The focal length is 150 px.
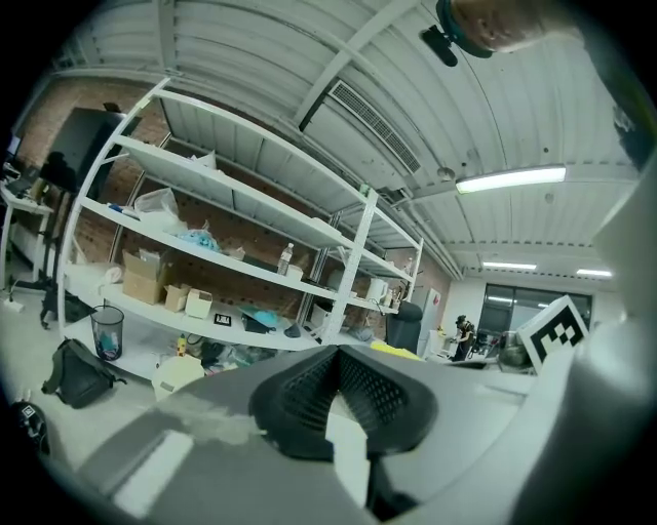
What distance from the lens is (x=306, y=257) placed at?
1.60 m

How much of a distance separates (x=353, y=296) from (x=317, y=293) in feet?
1.19

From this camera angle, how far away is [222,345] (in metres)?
1.09

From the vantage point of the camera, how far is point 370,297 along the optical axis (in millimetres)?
1475

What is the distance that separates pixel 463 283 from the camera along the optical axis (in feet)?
12.30

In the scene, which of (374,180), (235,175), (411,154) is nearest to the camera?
(235,175)

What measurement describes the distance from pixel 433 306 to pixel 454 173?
1.89m

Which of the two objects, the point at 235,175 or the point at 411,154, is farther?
the point at 411,154

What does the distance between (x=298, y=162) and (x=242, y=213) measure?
0.66 m

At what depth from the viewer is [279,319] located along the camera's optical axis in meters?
1.31

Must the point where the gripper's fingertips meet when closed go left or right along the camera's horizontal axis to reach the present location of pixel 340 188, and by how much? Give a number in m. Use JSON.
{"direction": "right", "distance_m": 0.064}

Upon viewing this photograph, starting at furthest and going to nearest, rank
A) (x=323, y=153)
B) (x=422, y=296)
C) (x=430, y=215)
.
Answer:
(x=430, y=215) > (x=422, y=296) > (x=323, y=153)

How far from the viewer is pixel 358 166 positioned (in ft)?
5.35

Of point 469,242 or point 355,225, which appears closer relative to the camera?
point 355,225

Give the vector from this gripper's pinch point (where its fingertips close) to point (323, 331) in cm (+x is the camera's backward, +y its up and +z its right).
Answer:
(-104.1, -46.9, -6.7)

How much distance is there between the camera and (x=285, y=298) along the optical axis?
1.51m

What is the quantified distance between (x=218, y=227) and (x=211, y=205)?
0.20 metres

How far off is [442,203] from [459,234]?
0.98 m

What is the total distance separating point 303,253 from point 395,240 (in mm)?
1067

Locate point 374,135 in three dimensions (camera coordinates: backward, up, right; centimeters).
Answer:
(-125.5, 129.5, 42.7)

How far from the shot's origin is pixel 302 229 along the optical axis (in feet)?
3.89

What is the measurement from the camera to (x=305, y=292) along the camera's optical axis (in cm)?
155.5

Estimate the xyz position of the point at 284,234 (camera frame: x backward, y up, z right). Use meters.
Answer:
(-1.435, 0.295, -0.446)

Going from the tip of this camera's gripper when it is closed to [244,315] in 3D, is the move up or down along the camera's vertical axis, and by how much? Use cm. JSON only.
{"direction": "down", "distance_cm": 29.2}

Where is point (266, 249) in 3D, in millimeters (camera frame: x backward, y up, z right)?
(-1402, 145, -616)

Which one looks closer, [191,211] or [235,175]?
[191,211]

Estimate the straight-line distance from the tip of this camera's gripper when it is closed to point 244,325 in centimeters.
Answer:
102.0
